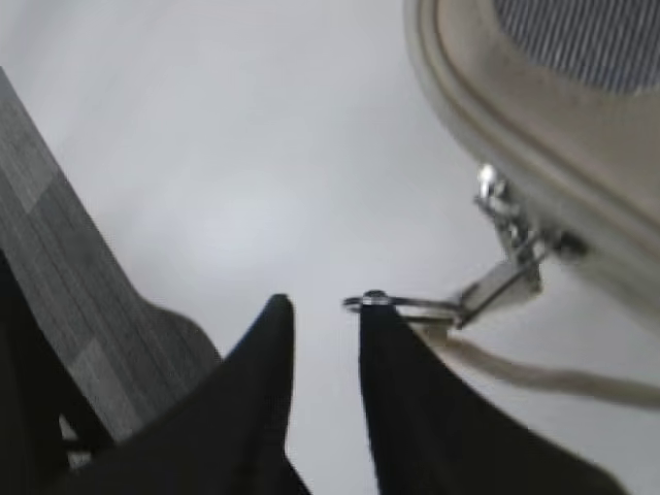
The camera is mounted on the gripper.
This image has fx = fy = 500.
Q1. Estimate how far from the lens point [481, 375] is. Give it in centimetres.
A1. 18.5 centimeters.

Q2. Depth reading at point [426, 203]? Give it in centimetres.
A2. 20.1 centimeters.

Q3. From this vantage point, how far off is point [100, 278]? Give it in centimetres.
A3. 122.2 centimeters.

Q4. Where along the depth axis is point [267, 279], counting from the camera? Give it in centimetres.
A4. 23.5 centimeters.

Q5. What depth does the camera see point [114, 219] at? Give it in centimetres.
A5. 29.1 centimeters.

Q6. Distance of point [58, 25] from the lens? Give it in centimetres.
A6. 34.1 centimeters.

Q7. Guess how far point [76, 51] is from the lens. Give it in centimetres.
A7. 32.7 centimeters.

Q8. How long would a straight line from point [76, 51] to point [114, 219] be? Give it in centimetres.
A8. 12.1 centimeters.

